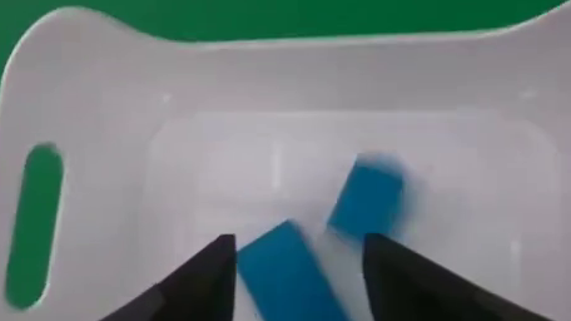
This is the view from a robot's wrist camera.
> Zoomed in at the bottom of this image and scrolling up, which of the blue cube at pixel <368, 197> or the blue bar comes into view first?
the blue bar
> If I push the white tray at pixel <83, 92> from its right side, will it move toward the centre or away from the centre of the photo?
away from the centre
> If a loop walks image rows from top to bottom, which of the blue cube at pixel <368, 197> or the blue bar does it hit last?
the blue bar
